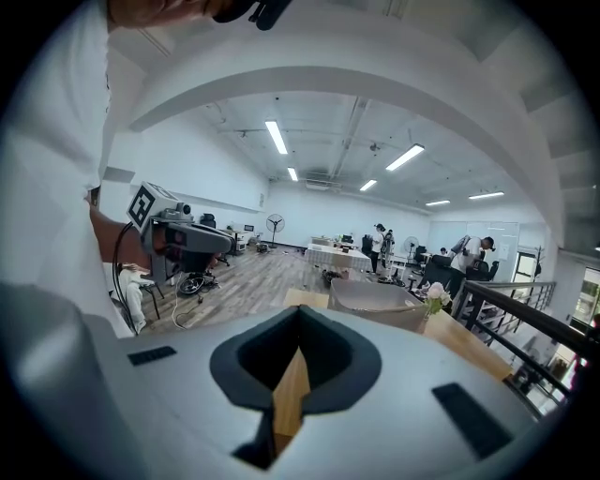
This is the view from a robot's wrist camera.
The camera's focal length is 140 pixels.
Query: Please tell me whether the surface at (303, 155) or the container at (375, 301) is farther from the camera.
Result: surface at (303, 155)
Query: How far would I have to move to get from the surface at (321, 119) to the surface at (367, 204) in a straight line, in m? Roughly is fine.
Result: 4.1
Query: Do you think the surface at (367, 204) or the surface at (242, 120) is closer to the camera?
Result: surface at (242, 120)
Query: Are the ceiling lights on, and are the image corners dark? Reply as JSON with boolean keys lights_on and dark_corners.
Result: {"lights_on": true, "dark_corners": true}
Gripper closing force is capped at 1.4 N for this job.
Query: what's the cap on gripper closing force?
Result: 1.4 N
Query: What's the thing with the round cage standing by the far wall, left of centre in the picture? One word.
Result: Fan
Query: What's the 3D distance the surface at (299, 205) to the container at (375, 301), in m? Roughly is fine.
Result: 5.4
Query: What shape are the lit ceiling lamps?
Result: They are long, thin rectangles.
